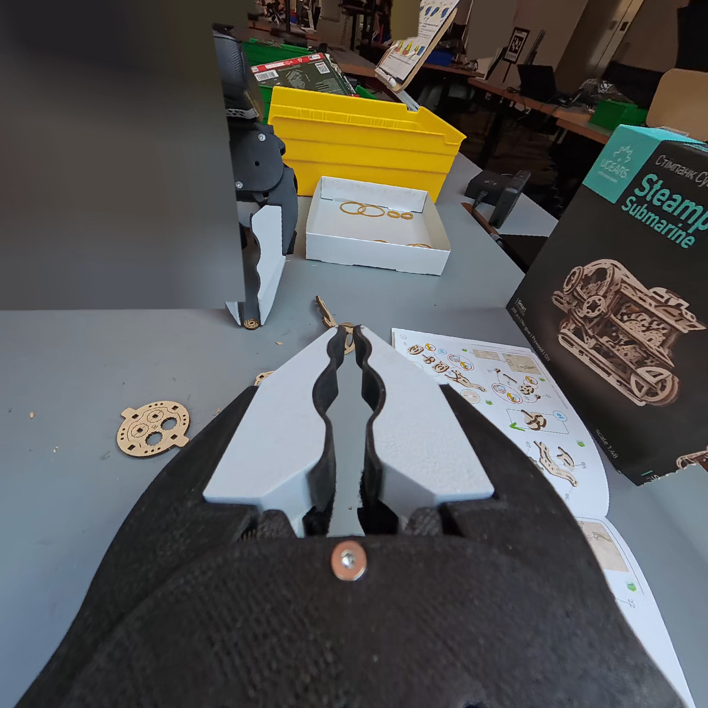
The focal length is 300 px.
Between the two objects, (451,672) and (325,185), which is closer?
(451,672)

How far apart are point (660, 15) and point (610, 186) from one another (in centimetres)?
794.4

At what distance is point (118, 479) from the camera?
0.577 ft

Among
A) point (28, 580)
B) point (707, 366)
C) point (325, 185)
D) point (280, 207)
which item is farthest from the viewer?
point (325, 185)

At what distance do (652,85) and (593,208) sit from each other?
130.02 inches

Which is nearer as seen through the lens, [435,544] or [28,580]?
[435,544]

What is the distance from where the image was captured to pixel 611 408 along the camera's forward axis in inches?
8.72

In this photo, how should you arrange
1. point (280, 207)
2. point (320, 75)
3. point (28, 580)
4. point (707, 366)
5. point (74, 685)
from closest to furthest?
point (74, 685) < point (28, 580) < point (707, 366) < point (280, 207) < point (320, 75)

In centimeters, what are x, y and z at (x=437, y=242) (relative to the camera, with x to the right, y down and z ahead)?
(11.1, -14.8, 39.5)

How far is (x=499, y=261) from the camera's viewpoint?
16.26 inches

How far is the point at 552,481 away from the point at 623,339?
0.12 meters

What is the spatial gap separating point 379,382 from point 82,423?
214 millimetres

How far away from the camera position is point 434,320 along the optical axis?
31.2cm

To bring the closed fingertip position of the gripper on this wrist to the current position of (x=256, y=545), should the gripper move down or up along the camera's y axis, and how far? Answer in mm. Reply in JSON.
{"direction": "down", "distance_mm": 47}

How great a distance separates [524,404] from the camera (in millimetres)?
232

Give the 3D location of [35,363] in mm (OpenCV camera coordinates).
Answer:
(-235, 7, 220)

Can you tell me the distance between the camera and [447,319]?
0.31 meters

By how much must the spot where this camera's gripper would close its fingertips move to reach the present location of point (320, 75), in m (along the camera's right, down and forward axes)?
(-0.077, -0.633, 0.535)

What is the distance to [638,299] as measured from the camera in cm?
20.3

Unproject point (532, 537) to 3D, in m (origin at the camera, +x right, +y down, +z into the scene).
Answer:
(0.034, 0.035, 0.057)

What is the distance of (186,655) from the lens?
0.04 m

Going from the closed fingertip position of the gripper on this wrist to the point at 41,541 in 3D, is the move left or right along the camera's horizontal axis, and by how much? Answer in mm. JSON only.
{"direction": "left", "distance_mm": 159}

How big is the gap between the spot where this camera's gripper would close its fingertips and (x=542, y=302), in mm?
230

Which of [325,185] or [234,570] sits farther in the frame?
[325,185]

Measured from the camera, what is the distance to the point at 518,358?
0.28 m

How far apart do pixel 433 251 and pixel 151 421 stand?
0.32m

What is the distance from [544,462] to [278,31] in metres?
2.79
